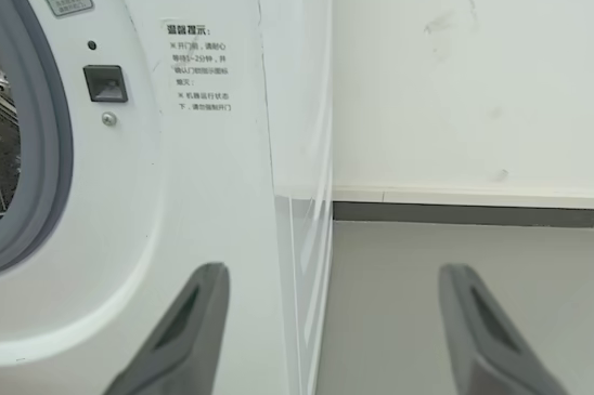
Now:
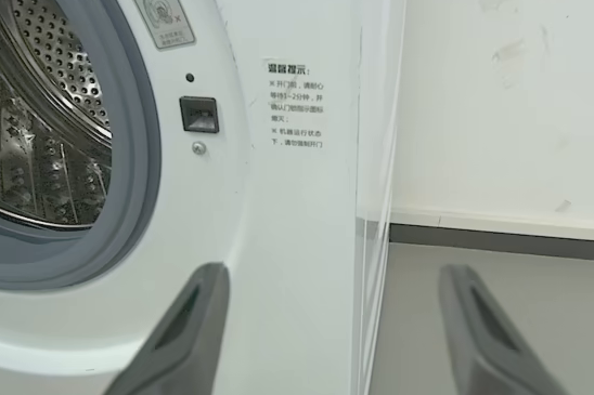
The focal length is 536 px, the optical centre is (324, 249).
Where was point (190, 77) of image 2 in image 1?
[92, 44]
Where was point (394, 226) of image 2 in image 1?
[337, 204]
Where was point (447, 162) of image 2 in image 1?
[386, 138]
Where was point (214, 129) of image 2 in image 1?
[122, 98]
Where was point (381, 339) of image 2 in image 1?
[329, 315]
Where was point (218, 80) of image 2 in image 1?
[121, 46]
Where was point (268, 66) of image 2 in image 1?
[167, 28]
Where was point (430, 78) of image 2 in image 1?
[364, 54]
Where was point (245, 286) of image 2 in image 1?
[169, 259]
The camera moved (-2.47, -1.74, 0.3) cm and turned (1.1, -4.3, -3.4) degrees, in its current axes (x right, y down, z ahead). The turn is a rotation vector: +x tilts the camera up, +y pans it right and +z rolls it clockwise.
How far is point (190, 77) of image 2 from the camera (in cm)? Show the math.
Match in image 1: (92, 44)
Lens distortion: small
With the camera's turn undone = (92, 44) rotated by (-1.1, 4.3, 3.4) degrees = (151, 50)
Shift in x = 151 - 190 = -39 px
Pixels from centre = 151 - 324 = -173 px
Depth = (focal length * move right - pixels from centre * move ahead) / shift = (536 * (-2.47) - (-173) * 0.3) / (-39) = (-1323.92 - (-51.9)) / (-39) = -1272.02 / (-39) = 32.6 cm
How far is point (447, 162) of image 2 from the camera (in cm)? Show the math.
Match in image 1: (386, 138)
Lens distortion: small
With the camera's turn undone = (386, 138) rotated by (-1.1, 4.3, 3.4) degrees = (433, 153)
Shift in x = 433 - 447 = -14 px
Pixels from centre = 433 - 324 = 109 px
Depth = (focal length * move right - pixels from centre * move ahead) / shift = (536 * (-2.47) - 109 * 0.3) / (-14) = (-1323.92 - 32.7) / (-14) = -1356.62 / (-14) = 96.9 cm
